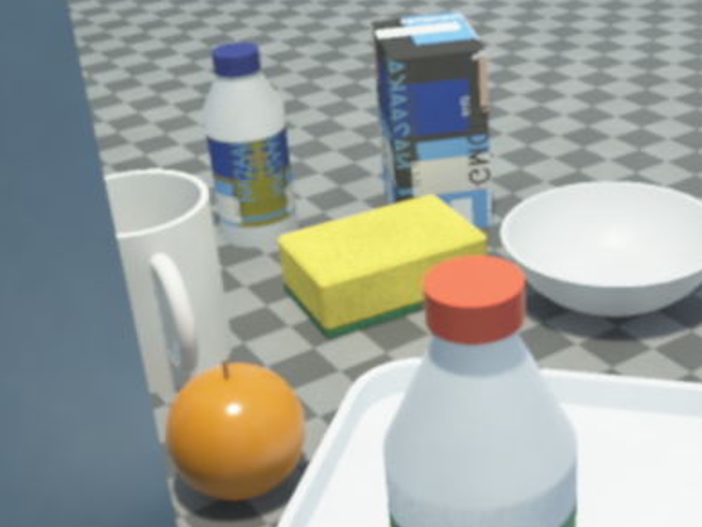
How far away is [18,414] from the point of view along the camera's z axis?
1.373 feet

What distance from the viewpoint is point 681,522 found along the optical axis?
0.53 meters

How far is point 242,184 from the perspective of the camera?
782mm

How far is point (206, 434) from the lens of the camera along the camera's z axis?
543mm

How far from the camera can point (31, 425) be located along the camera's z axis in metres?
0.42

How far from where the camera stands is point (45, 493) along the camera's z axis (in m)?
0.44

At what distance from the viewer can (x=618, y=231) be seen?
75.0cm

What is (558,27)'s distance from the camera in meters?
1.16

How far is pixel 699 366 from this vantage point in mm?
637
